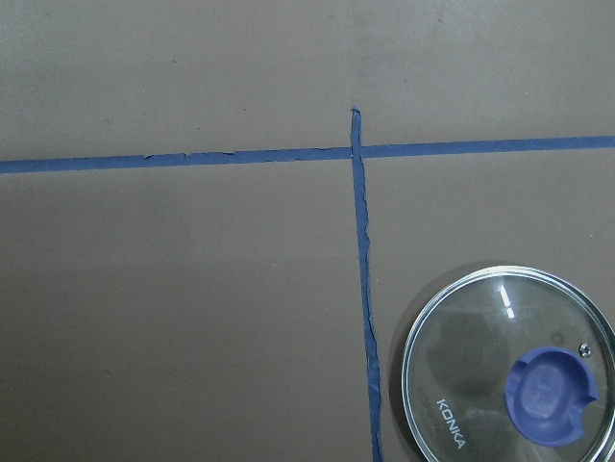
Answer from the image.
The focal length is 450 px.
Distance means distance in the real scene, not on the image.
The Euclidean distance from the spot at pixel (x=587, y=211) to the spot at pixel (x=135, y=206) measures 362 mm.
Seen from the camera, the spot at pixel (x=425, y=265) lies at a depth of 351 mm.
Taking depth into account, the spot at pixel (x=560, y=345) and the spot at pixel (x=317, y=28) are 318 mm apart.
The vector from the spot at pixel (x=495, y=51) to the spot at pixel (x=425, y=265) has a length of 192 mm.
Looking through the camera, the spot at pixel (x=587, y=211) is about 362 mm away.
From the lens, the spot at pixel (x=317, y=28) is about 372 mm away.
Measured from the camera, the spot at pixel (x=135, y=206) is 348 mm away.
